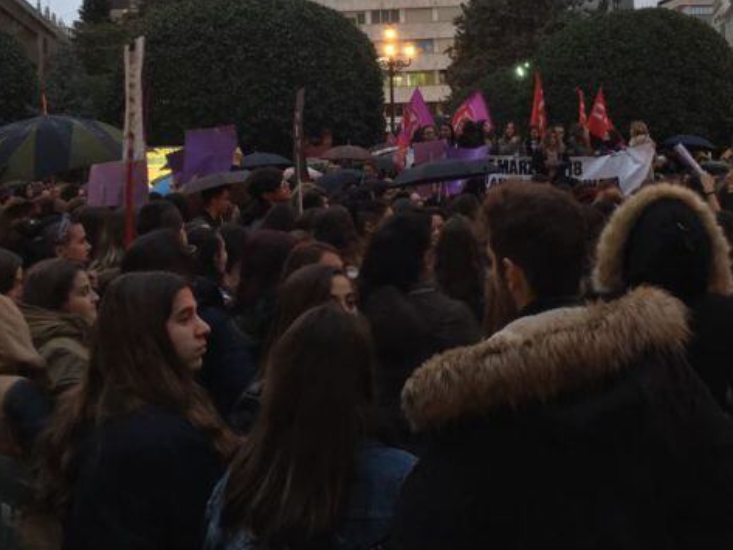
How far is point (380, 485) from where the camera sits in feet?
8.97

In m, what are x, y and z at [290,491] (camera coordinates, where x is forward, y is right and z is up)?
(2.66, -0.17, -0.49)

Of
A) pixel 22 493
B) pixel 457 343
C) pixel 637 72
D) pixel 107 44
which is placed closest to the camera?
pixel 22 493

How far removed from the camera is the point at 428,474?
92.0 inches

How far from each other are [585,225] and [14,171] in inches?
298

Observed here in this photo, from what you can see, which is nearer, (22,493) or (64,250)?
(22,493)

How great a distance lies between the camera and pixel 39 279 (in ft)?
15.0

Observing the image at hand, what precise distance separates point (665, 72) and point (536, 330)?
3158cm

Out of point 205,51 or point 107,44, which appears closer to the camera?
point 205,51

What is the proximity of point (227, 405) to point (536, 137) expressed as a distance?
42.0ft

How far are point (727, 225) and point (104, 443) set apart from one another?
4868 millimetres

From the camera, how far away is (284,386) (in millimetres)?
2772

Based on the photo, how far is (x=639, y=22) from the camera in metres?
33.0

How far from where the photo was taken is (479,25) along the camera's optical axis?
5220cm

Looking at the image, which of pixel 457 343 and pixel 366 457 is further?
pixel 457 343

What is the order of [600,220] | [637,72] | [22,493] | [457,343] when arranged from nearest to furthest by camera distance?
[22,493] → [457,343] → [600,220] → [637,72]

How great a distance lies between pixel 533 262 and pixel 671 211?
761 millimetres

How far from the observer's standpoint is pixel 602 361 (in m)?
2.26

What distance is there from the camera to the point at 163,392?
322cm

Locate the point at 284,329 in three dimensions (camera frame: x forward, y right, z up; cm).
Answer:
(408, -28, -19)

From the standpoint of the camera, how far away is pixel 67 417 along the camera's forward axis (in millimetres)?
3328

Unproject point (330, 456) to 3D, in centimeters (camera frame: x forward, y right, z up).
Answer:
(268, -8, -41)

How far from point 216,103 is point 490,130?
18169 millimetres
